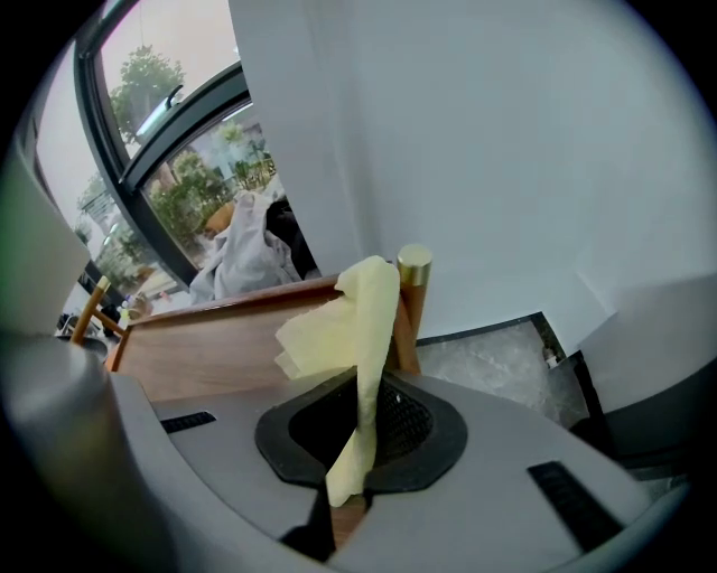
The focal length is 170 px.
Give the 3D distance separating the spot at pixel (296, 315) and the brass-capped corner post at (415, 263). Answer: Roughly 12 centimetres in a straight line.
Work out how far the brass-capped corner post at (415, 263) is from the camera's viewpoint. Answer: 11 centimetres from the camera.
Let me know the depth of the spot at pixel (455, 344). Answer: Close to 71 centimetres.
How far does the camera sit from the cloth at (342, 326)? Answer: Approximately 12 centimetres.
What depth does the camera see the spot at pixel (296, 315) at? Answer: Looks like 15 centimetres.
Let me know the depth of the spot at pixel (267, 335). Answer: 14 centimetres from the camera.
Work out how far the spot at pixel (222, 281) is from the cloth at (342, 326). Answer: Roughly 46 centimetres in a straight line.
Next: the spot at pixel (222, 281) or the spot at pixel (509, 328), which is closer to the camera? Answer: I'd say the spot at pixel (222, 281).
